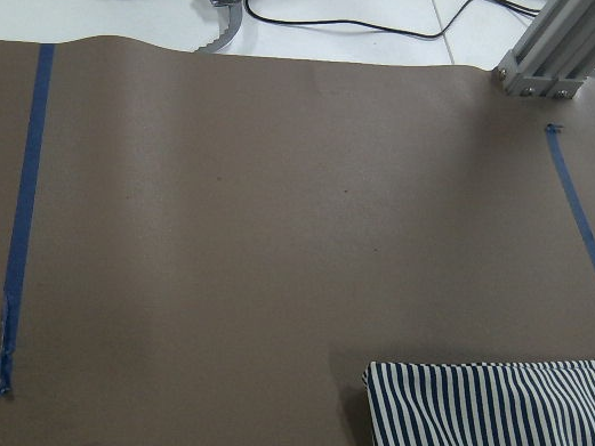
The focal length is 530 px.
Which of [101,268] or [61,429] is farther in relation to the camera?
[101,268]

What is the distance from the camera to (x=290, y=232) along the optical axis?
0.357 meters

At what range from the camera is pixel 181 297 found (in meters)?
0.320

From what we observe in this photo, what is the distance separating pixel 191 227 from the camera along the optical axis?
0.343m

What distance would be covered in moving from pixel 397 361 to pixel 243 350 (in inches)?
3.79

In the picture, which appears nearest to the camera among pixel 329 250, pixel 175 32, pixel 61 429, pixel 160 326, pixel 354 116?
pixel 61 429

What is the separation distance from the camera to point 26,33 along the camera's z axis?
1.710 ft

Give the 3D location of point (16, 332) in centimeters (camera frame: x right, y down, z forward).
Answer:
(-15.6, 6.1, 29.2)

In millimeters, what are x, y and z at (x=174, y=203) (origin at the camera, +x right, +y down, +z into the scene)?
(-81, -13, 349)

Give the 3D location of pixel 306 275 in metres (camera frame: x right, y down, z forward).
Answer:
(0.006, 0.034, 0.344)

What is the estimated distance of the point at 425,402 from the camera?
31.3 centimetres

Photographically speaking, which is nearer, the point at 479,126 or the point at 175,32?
the point at 479,126

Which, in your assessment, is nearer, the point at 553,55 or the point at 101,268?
the point at 101,268

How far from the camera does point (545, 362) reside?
1.151ft

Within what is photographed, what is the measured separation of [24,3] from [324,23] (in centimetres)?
32.0

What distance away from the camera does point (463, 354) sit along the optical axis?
1.120 feet

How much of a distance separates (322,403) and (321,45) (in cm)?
42.4

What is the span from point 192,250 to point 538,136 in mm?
303

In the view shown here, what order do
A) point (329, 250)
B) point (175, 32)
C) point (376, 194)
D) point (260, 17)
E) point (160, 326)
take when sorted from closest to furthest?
point (160, 326) → point (329, 250) → point (376, 194) → point (175, 32) → point (260, 17)

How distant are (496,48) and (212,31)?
34.4cm

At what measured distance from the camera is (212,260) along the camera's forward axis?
33.6 cm

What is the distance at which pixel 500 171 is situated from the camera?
1.376 ft

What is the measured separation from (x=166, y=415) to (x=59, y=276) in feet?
0.339
